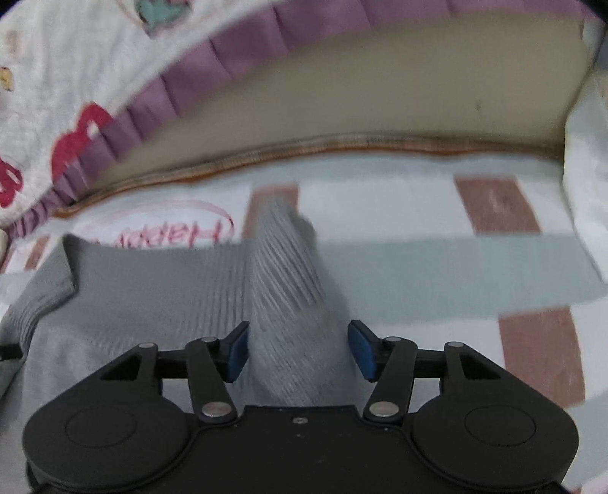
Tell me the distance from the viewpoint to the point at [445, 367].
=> 7.7 cm
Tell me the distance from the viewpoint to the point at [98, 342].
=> 16.4 cm
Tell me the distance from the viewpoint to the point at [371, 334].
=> 11.1 cm
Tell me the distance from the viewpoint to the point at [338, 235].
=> 20.4 cm
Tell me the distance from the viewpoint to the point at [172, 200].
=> 27.4 cm
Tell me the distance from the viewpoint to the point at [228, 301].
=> 17.2 cm
